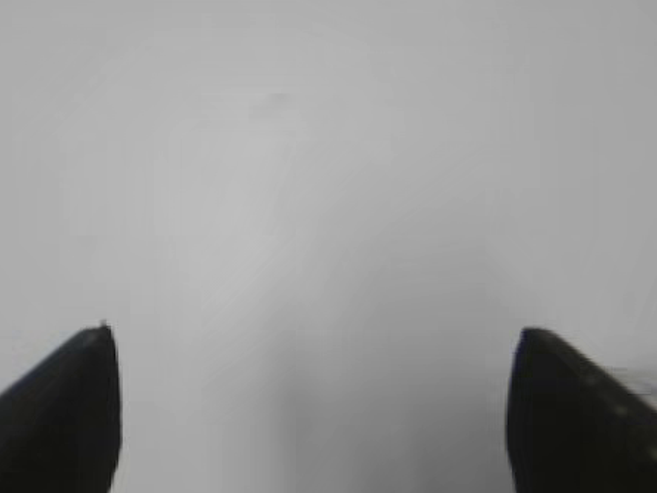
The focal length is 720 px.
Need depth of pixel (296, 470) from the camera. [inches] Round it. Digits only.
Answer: 11
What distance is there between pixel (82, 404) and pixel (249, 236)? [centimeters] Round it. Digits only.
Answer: 19
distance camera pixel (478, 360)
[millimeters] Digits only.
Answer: 287
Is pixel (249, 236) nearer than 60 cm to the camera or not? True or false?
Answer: true
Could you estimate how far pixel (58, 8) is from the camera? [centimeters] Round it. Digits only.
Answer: 31
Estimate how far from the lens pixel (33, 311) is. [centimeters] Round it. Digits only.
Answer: 30
